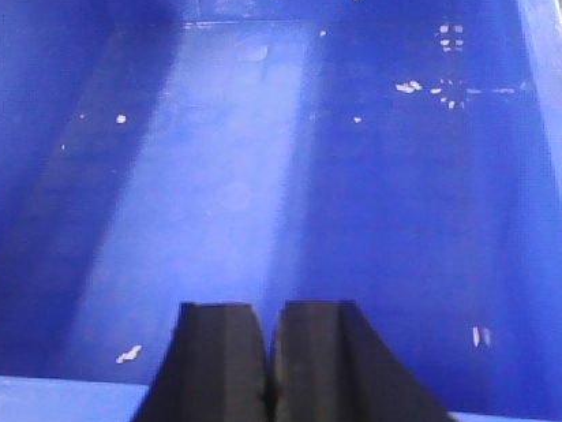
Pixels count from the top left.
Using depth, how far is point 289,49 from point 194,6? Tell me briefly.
Straight-line distance, point 289,49 to point 194,6: 105 mm.
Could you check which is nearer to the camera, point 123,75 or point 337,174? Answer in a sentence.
From the camera's viewpoint, the closer of point 123,75 and point 337,174 is point 337,174.
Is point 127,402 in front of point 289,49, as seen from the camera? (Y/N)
Y.
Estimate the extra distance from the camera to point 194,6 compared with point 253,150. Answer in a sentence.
The camera's distance to point 194,6 is greater than its distance to point 253,150 by 111 mm.
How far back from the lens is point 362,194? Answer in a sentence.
Along the camera's viewing axis, point 362,194 is 463 mm out.
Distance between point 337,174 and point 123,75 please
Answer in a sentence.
Measured in 3D, the distance from point 337,174 to point 123,75 is 224 mm.
